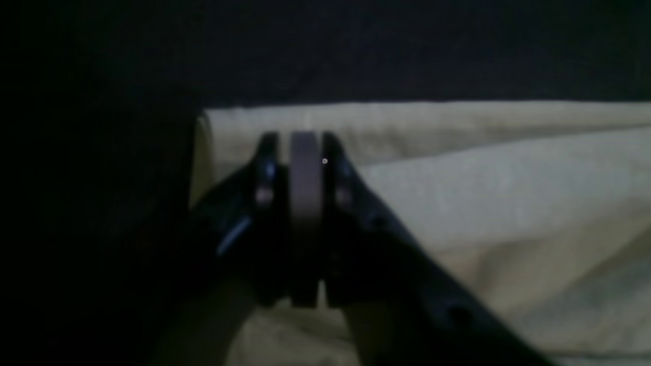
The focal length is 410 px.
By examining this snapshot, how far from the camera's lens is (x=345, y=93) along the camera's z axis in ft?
0.57

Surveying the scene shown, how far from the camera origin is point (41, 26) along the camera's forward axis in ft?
0.50

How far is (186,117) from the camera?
0.16 meters

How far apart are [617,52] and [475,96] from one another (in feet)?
0.23

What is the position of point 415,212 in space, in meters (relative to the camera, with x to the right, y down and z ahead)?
(0.036, 0.012, 0.171)

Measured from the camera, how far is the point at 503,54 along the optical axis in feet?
0.61

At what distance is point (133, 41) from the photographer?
0.16 meters

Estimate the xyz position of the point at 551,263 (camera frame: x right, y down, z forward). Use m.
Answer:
(0.098, 0.035, 0.188)

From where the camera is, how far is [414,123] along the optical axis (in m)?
0.18

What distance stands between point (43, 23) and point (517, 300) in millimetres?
228

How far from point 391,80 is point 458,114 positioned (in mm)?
33

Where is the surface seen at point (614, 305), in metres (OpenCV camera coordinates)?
(0.134, 0.057, 0.202)

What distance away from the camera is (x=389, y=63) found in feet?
0.58

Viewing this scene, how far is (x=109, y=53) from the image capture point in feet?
0.51

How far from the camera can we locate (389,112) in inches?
6.97

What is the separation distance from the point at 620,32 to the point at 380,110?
0.12m

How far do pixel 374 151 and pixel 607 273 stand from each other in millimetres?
125

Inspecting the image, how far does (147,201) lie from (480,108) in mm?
146
